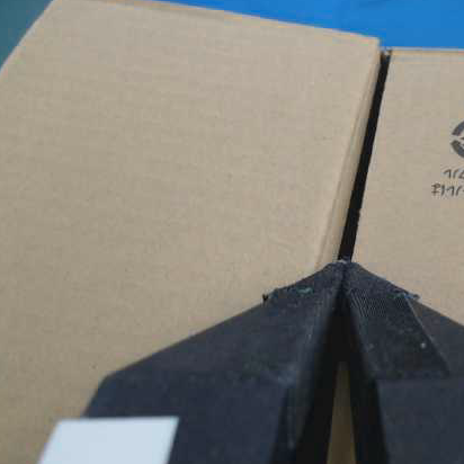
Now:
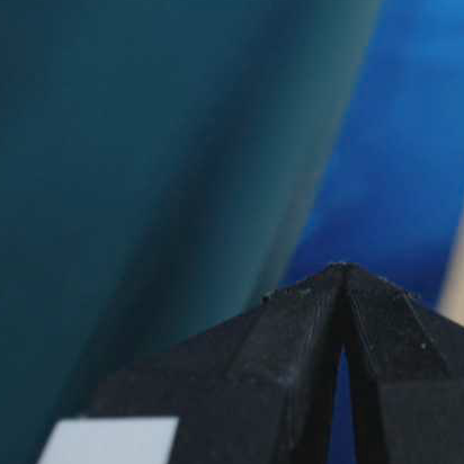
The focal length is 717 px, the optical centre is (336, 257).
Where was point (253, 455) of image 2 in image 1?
on the gripper
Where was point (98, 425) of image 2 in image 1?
on the gripper
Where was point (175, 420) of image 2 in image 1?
on the gripper
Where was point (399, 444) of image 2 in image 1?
on the gripper
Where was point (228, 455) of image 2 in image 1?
on the gripper
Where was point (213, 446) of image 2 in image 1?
on the gripper
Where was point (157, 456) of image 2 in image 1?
on the gripper
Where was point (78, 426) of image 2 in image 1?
on the gripper
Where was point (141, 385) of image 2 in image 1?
on the gripper
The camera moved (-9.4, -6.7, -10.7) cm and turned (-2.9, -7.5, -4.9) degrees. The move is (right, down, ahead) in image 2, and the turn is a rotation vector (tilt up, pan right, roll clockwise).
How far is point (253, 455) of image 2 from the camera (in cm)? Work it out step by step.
In image 1: it moves with the camera, so can't triangulate
Depth ≈ 6.5 cm
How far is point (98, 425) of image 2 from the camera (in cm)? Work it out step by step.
In image 1: it moves with the camera, so can't triangulate
Depth ≈ 6.8 cm
